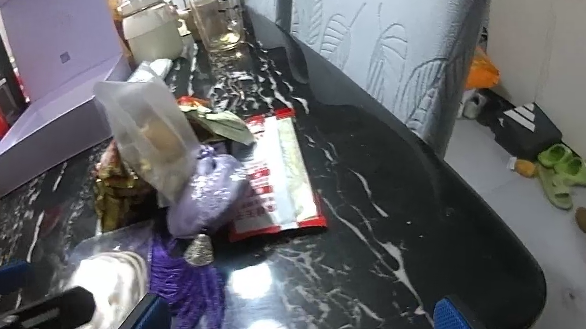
1. Estimate the distance from the camera to the lilac box at (62,36). [cm]
38.5 cm.
2. Give me a length estimate for the purple pouch at (218,183). [cm]
5.5 cm.
3. What's the camera depth reading for the purple pouch at (218,183)? [cm]
17.5 cm.
